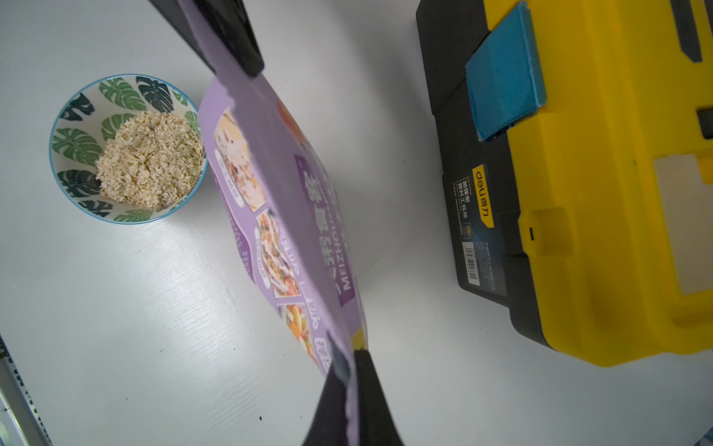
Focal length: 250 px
Where does the bowl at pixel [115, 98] sit laterally compared with the fingertips, in centimeters? Leave out the unit. Use signs: + is right.
=> -21.5
What forward advance puts the fingertips level with the bowl, in centimeters? Leave out the unit.
=> 18.4
